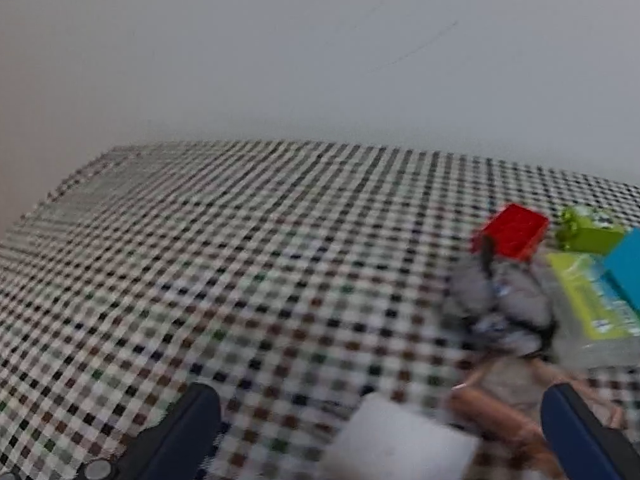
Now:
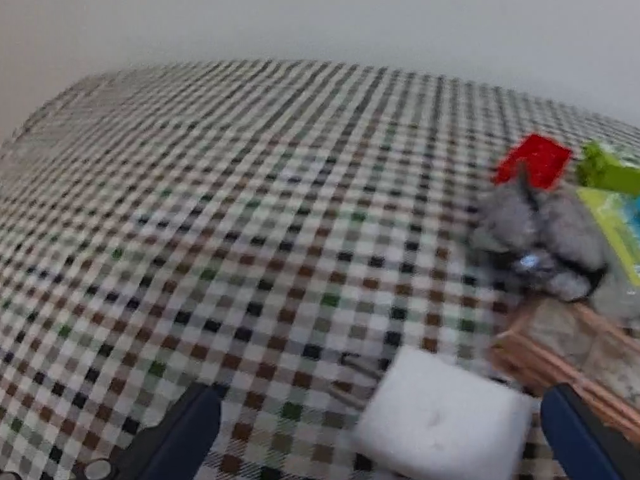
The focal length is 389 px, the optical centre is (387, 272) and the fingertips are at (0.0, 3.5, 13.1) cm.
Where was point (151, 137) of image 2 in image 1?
[173, 213]
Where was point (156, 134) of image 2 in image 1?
[179, 210]
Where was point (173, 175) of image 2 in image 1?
[193, 249]
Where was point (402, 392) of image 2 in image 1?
[368, 431]
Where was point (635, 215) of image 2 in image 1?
[603, 273]
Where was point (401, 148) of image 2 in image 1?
[391, 225]
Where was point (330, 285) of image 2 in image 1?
[319, 346]
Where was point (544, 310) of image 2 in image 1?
[500, 365]
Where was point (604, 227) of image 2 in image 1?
[566, 287]
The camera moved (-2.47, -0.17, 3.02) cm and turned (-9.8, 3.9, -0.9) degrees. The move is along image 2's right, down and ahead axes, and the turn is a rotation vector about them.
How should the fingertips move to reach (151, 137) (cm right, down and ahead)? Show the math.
Same point in image 1: (173, 213)
Lens distortion: too large to triangulate
Depth ≈ 24.1 cm
Right of the camera ≈ -17.8 cm
Down from the camera ≈ -10.2 cm
From the fingertips = (right, down, depth) - fingertips = (-17.8, -10.2, 24.1) - (0.0, 3.5, 13.1) = (-17.8, -13.7, 11.0) cm
Between the fingers? no
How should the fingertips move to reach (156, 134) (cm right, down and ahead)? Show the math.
Same point in image 1: (179, 210)
Lens distortion: too large to triangulate
Depth ≈ 24.6 cm
Right of the camera ≈ -17.6 cm
Down from the camera ≈ -10.6 cm
From the fingertips = (right, down, depth) - fingertips = (-17.6, -10.6, 24.6) - (0.0, 3.5, 13.1) = (-17.6, -14.1, 11.5) cm
Between the fingers? no
